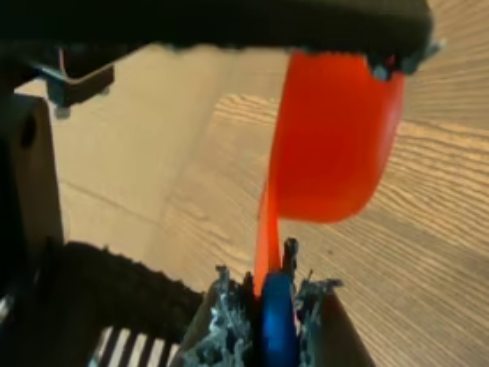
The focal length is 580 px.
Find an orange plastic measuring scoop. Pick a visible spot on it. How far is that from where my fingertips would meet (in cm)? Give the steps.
Where the fingertips would meet: at (291, 312), depth: about 9.5 cm
Orange plastic measuring scoop: at (341, 106), depth: about 12.0 cm
Ahead = object depth - fingertip depth = 12.0 - 9.5 = 2.5 cm
Right of the fingertips: about 1.1 cm
Down from the fingertips: about -3.4 cm
Total distance = sqrt(ahead^2 + right^2 + down^2) = sqrt(2.5^2 + 1.1^2 + (-3.4)^2) = 4.4 cm
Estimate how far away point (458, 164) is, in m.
0.36
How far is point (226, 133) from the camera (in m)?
0.80
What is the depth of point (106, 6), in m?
0.06
